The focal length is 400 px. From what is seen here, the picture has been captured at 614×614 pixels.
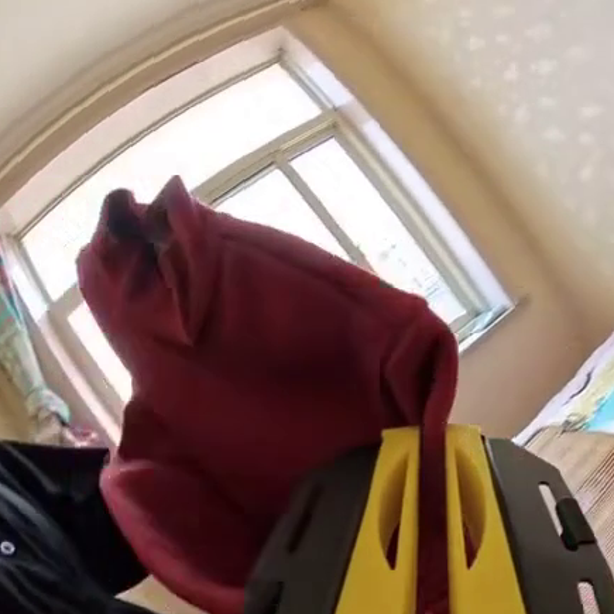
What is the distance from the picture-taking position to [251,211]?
2250mm

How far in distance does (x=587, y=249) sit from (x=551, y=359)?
0.61m

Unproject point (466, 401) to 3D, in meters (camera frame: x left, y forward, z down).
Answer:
(-0.763, 1.766, 0.436)

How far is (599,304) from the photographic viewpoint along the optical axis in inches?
67.51

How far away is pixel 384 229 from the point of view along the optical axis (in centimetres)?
226.7

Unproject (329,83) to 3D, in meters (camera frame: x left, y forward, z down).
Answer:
(-0.059, 2.330, -1.362)

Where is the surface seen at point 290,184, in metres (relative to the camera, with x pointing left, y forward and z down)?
(0.115, 2.283, -0.690)

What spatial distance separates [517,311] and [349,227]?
1.02 metres

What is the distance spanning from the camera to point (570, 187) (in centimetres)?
159.4

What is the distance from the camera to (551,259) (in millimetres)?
1917

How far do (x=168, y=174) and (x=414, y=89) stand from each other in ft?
4.87

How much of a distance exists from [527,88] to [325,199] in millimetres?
1189

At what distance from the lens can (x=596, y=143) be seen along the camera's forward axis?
4.460 ft

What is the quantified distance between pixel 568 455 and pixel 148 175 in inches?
102.57

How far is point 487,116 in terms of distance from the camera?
184.6cm

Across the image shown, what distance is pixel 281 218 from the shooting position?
223.7cm

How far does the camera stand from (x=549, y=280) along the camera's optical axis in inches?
76.49
